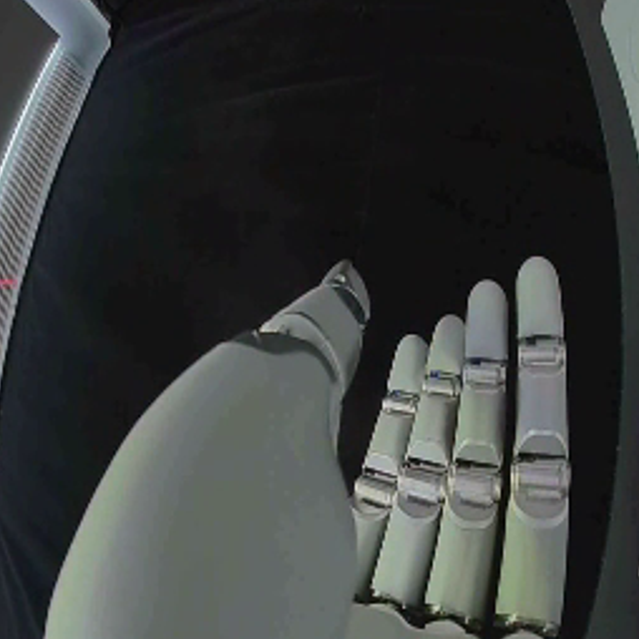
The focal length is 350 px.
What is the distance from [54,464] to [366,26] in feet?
4.16

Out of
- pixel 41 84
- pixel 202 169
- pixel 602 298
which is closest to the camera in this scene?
pixel 602 298

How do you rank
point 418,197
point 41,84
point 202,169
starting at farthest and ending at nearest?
point 41,84 → point 202,169 → point 418,197

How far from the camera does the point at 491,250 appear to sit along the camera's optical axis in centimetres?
55.3

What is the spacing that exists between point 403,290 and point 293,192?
294 mm

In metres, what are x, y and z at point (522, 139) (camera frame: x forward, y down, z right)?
(0.593, -0.298, 0.395)

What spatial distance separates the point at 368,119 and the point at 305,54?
0.30 metres

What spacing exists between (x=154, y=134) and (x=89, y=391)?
2.112ft

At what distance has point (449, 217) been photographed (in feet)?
1.96

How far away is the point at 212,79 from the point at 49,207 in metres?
0.77

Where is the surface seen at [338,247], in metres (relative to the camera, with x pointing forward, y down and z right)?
(0.646, -0.108, 0.036)

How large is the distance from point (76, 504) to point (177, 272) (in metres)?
0.53

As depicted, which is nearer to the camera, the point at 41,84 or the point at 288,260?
the point at 288,260

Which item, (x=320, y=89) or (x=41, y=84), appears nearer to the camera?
(x=320, y=89)

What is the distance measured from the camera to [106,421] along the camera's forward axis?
69.7cm

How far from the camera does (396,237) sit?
618 millimetres

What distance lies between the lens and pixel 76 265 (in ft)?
2.94

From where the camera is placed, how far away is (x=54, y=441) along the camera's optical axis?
0.74 metres

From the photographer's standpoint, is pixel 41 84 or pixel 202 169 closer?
pixel 202 169

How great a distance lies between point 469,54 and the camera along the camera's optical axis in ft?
2.30

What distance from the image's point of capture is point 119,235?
86.0 centimetres

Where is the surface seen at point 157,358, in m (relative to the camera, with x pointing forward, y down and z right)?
(0.697, 0.059, -0.354)

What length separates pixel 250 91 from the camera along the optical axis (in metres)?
0.87
